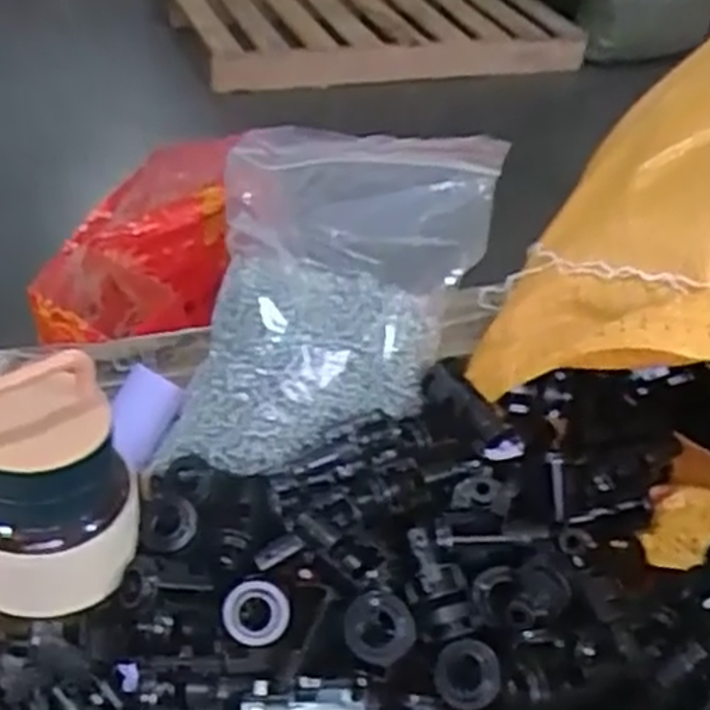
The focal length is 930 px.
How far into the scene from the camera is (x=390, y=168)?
0.498m

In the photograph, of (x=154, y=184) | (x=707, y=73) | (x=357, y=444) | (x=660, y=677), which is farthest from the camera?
(x=154, y=184)

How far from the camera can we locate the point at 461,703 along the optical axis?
0.358m

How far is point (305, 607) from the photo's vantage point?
0.393m

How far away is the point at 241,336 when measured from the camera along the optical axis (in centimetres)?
46.4

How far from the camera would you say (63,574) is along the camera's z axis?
1.251 feet

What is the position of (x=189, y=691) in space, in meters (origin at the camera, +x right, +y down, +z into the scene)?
(-0.068, 0.139, 0.377)

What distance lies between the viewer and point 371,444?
1.487ft

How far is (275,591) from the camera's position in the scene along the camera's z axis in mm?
396

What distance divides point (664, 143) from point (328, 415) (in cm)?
22.9

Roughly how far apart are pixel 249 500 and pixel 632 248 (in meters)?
0.235

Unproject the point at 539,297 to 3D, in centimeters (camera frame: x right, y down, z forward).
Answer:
(10.2, -3.1, 51.7)

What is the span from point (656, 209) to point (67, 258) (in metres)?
0.462

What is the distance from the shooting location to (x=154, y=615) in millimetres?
395

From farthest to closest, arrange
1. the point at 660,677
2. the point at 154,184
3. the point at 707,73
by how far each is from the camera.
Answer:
1. the point at 154,184
2. the point at 707,73
3. the point at 660,677

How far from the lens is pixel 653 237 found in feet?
1.570

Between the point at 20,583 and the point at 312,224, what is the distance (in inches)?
9.13

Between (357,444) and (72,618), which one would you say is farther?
(357,444)

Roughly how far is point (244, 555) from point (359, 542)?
0.055 meters

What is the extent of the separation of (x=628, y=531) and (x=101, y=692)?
0.284 metres

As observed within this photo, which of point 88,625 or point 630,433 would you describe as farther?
point 630,433

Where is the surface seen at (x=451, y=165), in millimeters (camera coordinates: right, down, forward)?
(53, -103, 515)

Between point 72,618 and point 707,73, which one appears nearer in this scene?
point 72,618
